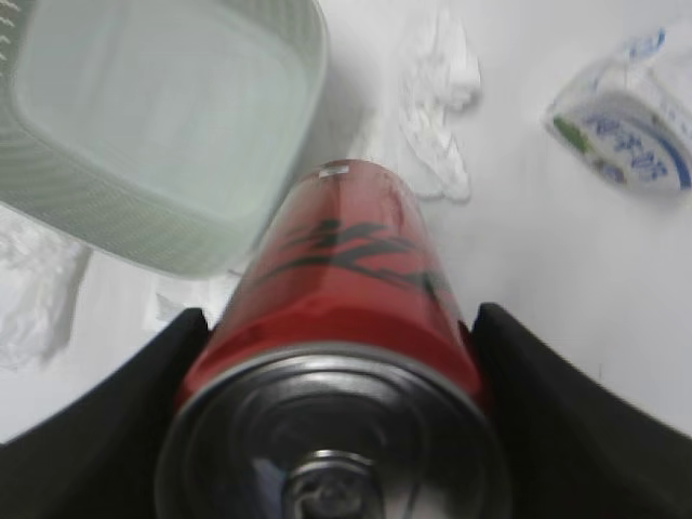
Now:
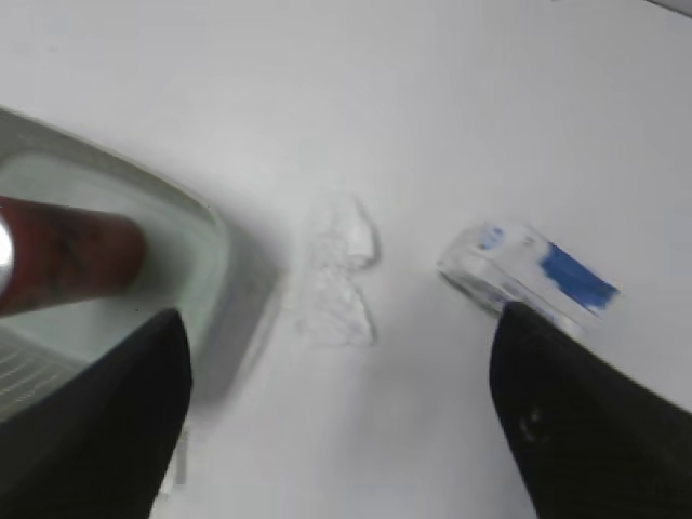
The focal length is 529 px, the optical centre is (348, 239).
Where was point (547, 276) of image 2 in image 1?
out of view
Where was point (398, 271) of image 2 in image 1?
[500, 120]
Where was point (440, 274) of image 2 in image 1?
[551, 122]
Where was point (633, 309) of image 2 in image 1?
out of view
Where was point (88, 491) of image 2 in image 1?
on the gripper
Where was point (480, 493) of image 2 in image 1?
hidden
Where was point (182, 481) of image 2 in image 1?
hidden
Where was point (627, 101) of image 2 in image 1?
out of view
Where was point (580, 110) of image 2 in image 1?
out of view
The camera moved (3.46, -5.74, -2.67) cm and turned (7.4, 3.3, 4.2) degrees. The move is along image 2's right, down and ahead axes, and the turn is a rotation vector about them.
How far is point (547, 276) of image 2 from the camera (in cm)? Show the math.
Match in image 1: out of view, so can't triangulate
Depth by eye ≈ 25.5 cm
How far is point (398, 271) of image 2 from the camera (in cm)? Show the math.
Match in image 1: (500, 120)
Lens distortion: small
Without the rotation = (500, 120) rotated by (-7.4, -3.3, -4.2) degrees = (458, 182)
Shift in y = 182 - 271 = -89 px
Pixels from centre = 182 - 239 = -57 px
Depth = (focal length * move down - pixels from centre * move ahead) / shift = (529 * (-5.74) - (-57) * (-2.67)) / (-89) = (-3036.46 - 152.19) / (-89) = -3188.65 / (-89) = 35.8 cm
